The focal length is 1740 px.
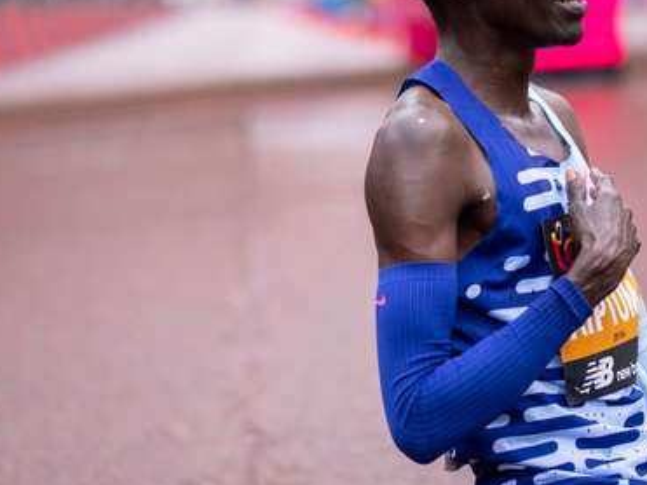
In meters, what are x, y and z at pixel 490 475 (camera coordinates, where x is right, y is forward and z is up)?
(0.25, 2.61, -0.35)

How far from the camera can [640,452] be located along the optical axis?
2586 mm

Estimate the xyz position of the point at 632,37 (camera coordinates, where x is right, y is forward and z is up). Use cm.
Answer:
(481, 2691, 320)

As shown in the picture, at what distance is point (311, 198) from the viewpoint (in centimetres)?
965

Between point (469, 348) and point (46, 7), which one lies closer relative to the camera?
point (469, 348)

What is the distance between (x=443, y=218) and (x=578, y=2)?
1.40 feet

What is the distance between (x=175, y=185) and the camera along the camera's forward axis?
1076 cm

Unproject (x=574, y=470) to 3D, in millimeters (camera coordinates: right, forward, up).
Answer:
(370, 2542, -336)

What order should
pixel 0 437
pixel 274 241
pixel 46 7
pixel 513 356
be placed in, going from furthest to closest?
pixel 46 7 > pixel 274 241 > pixel 0 437 > pixel 513 356

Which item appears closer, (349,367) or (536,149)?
(536,149)

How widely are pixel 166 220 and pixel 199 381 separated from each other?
3.77m

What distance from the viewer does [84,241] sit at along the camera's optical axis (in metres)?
8.67

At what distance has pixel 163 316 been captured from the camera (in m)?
6.60

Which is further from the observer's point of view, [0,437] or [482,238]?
[0,437]

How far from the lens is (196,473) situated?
4433 millimetres

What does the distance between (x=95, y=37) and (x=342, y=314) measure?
4273 centimetres

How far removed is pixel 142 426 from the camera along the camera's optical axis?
16.3ft

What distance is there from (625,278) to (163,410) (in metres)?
2.74

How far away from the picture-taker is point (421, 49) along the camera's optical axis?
776 inches

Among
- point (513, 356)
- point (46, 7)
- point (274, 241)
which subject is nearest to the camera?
point (513, 356)

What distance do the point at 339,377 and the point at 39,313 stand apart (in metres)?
1.84

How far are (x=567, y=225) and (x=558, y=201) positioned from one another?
2.4 inches

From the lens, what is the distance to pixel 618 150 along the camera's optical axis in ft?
34.2
